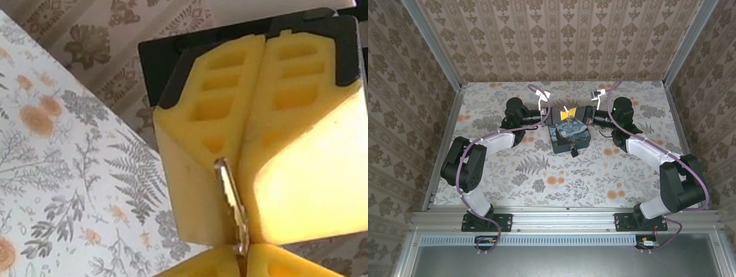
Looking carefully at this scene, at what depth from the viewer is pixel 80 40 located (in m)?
0.699

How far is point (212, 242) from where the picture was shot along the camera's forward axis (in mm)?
101

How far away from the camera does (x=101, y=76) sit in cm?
72.1

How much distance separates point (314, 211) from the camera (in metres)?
0.094

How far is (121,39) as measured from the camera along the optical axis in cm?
69.2

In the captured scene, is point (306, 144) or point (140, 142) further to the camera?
point (140, 142)

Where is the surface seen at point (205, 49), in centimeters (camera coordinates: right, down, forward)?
(0.6, -2.6, 14.3)

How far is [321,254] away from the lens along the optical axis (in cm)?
82.1

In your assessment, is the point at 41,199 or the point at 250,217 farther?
the point at 41,199

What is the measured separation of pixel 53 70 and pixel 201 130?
55.8 cm

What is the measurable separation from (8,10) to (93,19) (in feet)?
0.391

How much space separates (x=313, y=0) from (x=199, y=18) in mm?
526

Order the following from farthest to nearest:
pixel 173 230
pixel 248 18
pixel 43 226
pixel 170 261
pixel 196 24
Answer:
1. pixel 196 24
2. pixel 173 230
3. pixel 170 261
4. pixel 43 226
5. pixel 248 18

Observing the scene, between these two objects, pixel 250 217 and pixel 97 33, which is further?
pixel 97 33

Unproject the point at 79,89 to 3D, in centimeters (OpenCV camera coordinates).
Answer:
(-13.5, -6.5, 64.7)

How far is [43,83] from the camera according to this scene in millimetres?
596

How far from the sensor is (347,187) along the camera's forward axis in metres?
0.097

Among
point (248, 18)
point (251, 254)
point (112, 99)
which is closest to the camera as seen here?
point (251, 254)

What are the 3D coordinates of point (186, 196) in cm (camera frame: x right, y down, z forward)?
(0.1, 1.2, 10.6)

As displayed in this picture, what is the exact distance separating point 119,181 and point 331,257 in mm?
430

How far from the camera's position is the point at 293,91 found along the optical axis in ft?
0.348

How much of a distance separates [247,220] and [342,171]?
0.075ft

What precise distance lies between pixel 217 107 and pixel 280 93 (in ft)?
0.049
